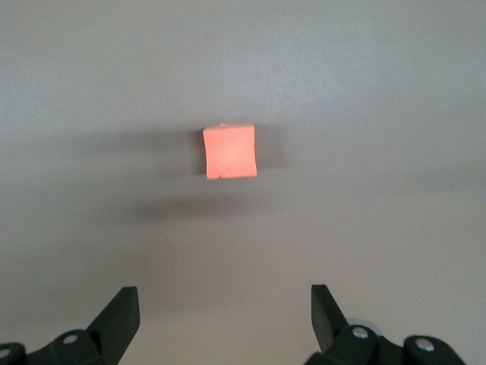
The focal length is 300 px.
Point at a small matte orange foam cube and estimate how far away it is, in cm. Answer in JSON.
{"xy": [228, 142], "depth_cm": 36.1}
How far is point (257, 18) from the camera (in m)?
0.358
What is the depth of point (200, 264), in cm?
43.9
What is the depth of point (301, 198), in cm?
41.7
